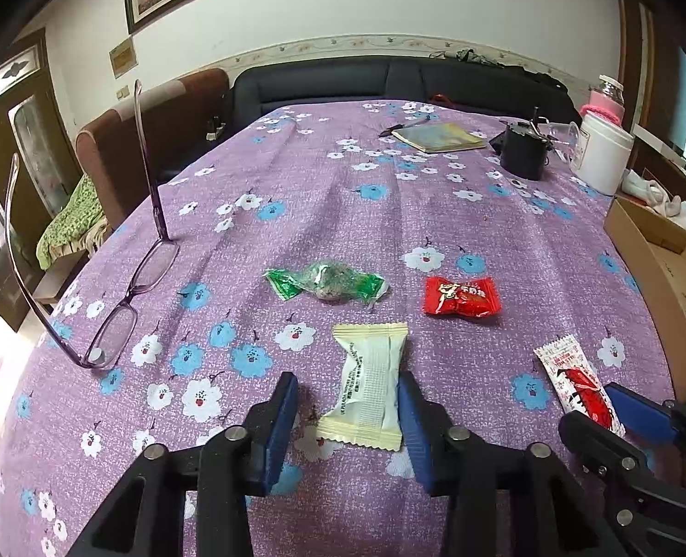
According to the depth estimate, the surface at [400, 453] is 10.0 centimetres from the camera.
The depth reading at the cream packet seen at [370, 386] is 12.1 centimetres.
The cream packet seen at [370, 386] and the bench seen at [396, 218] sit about 13.2 centimetres from each other.
